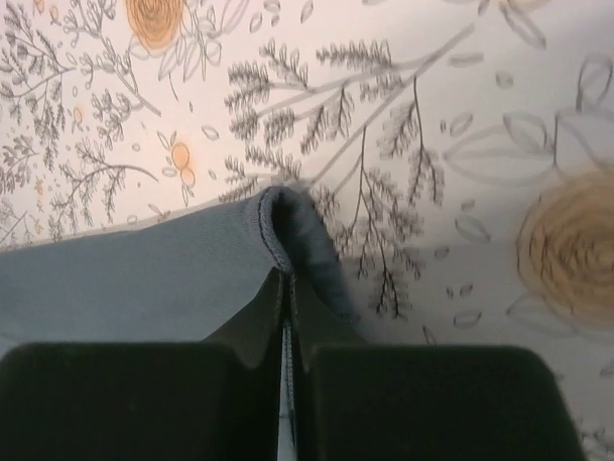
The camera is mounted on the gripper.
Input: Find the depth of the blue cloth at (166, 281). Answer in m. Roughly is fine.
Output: 0.21 metres, roughly.
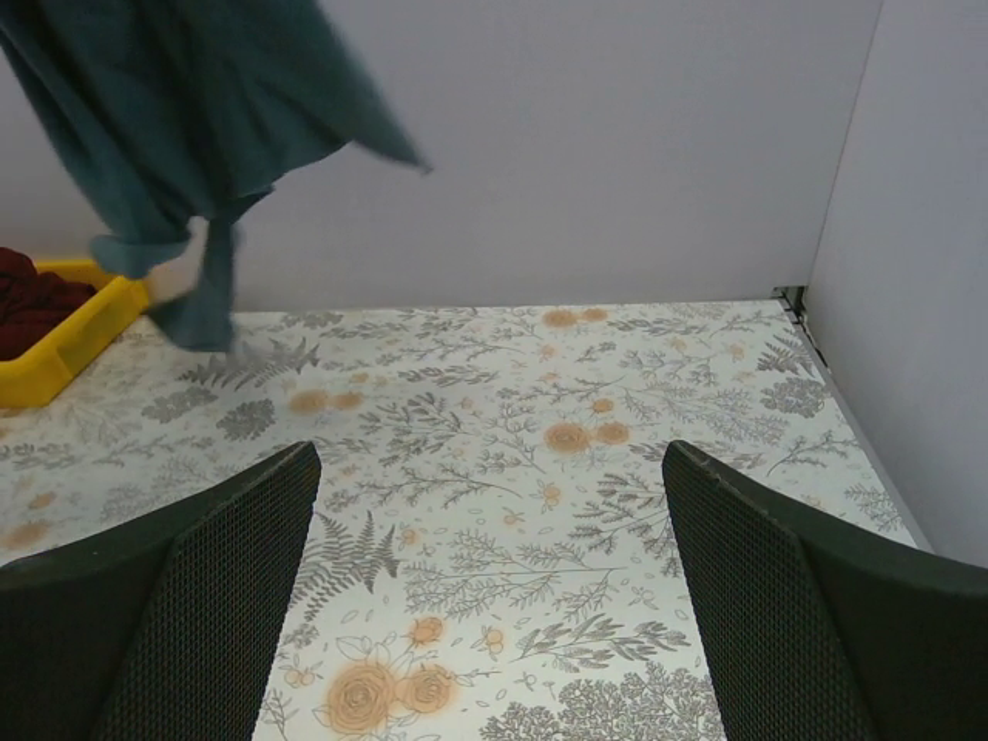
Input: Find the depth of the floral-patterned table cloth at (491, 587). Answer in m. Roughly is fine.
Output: 0.42 metres, roughly.
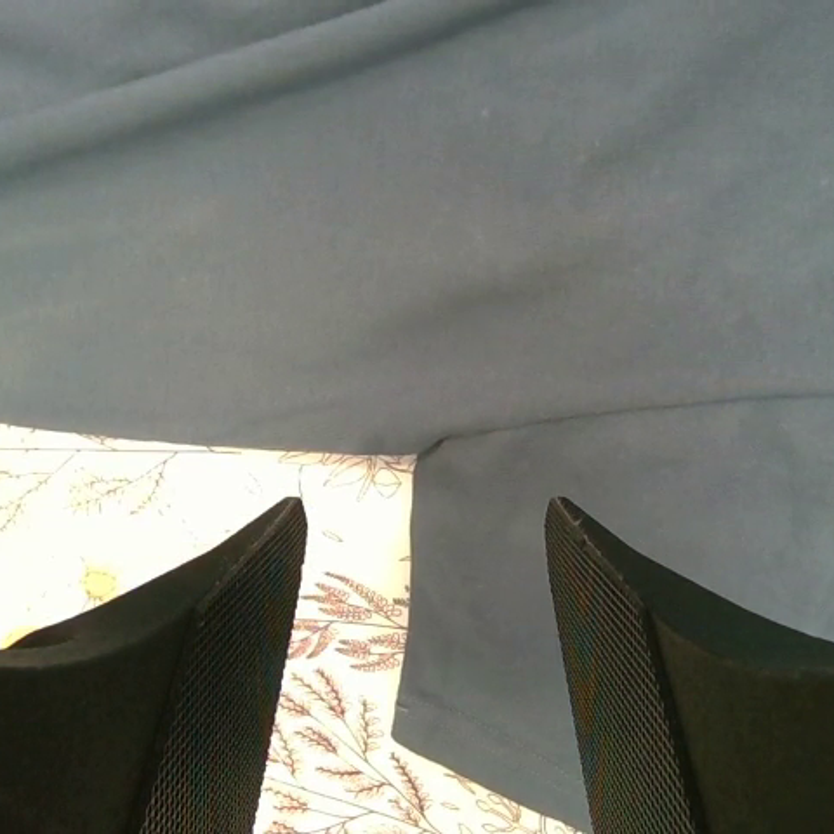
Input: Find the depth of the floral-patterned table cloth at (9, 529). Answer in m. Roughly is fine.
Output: 0.26 metres, roughly.
